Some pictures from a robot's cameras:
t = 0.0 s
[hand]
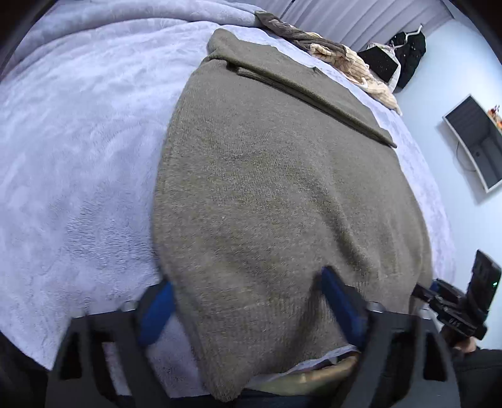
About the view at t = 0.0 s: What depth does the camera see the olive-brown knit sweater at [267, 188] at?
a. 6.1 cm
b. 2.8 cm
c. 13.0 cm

c. 13.0 cm

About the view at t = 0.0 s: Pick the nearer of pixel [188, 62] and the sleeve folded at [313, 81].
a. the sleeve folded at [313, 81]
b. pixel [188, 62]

b. pixel [188, 62]

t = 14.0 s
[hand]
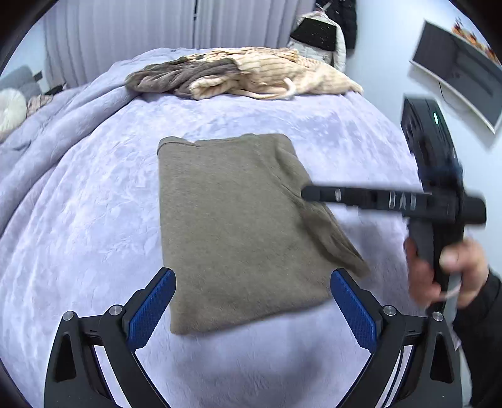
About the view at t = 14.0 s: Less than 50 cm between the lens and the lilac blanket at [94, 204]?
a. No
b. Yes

b. Yes

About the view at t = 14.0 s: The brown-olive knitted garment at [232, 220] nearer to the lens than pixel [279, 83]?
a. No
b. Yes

b. Yes

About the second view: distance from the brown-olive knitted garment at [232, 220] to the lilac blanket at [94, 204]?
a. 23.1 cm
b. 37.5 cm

a. 23.1 cm

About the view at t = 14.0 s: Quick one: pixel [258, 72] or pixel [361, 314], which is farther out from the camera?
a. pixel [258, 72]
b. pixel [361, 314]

a. pixel [258, 72]

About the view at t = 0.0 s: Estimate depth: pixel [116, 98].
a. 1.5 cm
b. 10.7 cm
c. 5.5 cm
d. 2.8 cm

b. 10.7 cm

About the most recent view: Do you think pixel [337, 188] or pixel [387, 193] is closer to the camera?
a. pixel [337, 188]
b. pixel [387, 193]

b. pixel [387, 193]

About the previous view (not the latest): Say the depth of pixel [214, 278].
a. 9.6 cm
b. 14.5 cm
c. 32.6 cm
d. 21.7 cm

a. 9.6 cm

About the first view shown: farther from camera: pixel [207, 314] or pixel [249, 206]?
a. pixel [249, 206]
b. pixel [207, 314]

a. pixel [249, 206]

